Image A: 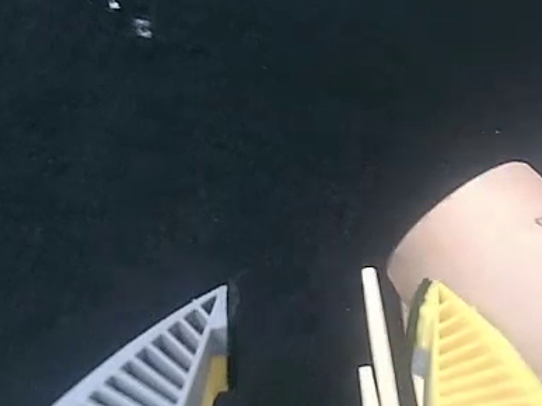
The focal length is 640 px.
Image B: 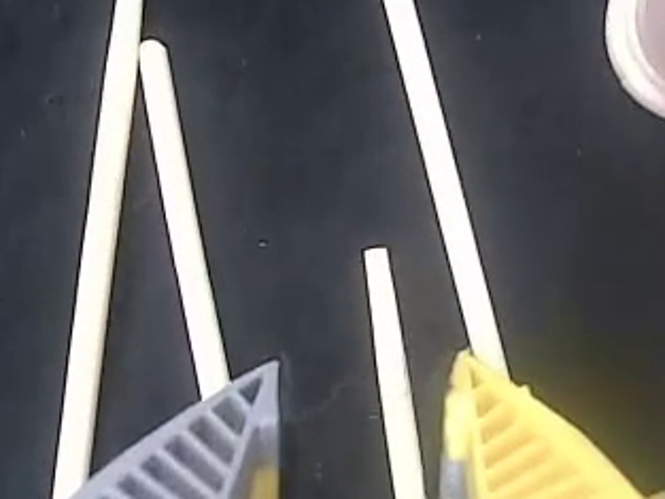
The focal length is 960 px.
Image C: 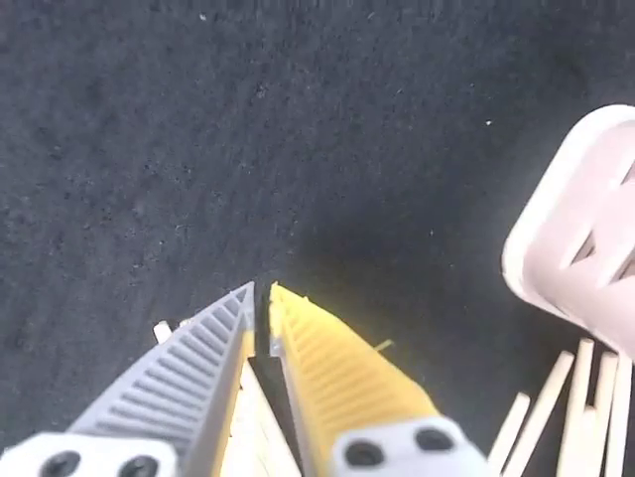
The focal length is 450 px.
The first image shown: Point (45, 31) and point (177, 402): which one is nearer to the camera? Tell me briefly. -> Looks like point (177, 402).
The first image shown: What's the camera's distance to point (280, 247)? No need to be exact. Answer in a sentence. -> The depth is 0.21 meters.
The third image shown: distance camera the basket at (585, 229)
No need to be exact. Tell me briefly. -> Maybe 0.12 meters.
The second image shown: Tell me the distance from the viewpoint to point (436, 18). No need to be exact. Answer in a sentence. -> The depth is 0.19 meters.
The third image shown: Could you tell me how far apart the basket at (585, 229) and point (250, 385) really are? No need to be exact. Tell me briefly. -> Estimated: 0.11 meters.
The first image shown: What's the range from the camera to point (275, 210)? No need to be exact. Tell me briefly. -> Approximately 0.22 meters.
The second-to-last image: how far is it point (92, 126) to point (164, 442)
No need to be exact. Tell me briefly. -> About 0.09 meters, straight-line.
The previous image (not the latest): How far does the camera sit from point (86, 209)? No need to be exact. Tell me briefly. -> Close to 0.19 meters.
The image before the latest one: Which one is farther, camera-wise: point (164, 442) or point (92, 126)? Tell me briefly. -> Point (92, 126), I'd say.
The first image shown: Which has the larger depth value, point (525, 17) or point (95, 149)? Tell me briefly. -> Point (525, 17), by depth.
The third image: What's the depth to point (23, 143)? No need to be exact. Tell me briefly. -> Approximately 0.13 meters.
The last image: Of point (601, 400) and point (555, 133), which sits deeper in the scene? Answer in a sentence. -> Point (601, 400) lies farther out.
